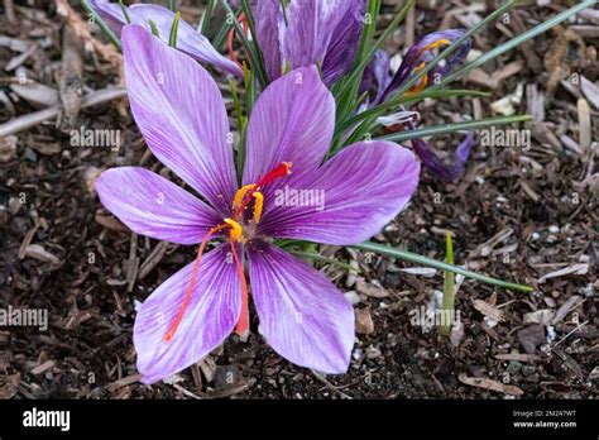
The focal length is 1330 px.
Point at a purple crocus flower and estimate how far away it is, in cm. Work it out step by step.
Location: (245, 211)
Endpoints: (144, 29), (296, 363)
Apparent size = sqrt((296 - 144)**2 + (363 - 29)**2) = 367 px
Physical size ~ 7.7 cm
Distance = focal length * physical size / apparent size = 1330 * 7.7 / 367 = 27.9 cm
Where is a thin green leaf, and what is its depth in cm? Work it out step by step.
Location: (437, 264)
Endpoints: (351, 245), (532, 290)
Apparent size = sqrt((532 - 351)**2 + (290 - 245)**2) = 187 px
Physical size ~ 4.2 cm
Distance = focal length * physical size / apparent size = 1330 * 4.2 / 187 = 29.9 cm
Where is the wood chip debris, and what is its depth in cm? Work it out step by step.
Location: (490, 385)
Endpoints: (458, 377), (523, 393)
Apparent size = sqrt((523 - 458)**2 + (393 - 377)**2) = 67 px
Physical size ~ 1.7 cm
Distance = focal length * physical size / apparent size = 1330 * 1.7 / 67 = 33.7 cm
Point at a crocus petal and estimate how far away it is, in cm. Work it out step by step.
Location: (181, 115)
Endpoints: (130, 27), (229, 211)
Apparent size = sqrt((229 - 130)**2 + (211 - 27)**2) = 209 px
Physical size ~ 4.5 cm
Distance = focal length * physical size / apparent size = 1330 * 4.5 / 209 = 28.6 cm
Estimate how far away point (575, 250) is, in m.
0.363
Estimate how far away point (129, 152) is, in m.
0.379
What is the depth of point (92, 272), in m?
0.353
